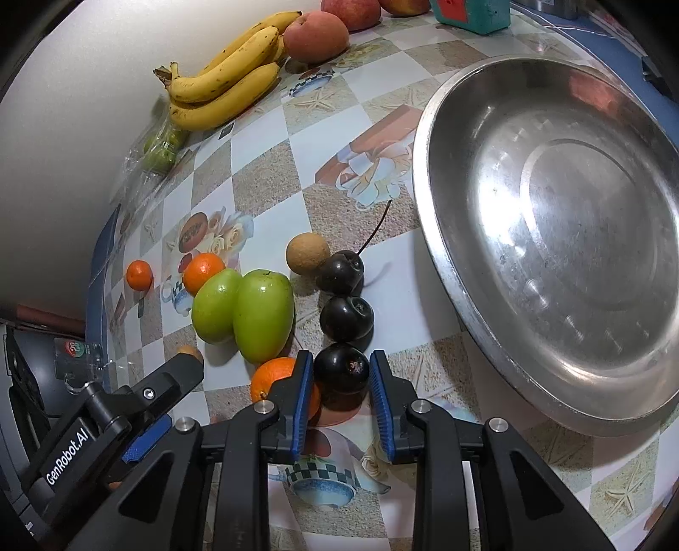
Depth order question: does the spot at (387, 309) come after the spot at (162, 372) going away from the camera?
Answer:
Yes
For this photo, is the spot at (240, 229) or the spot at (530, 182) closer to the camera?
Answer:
The spot at (530, 182)
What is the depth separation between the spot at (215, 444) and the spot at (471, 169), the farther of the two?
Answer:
0.060 m
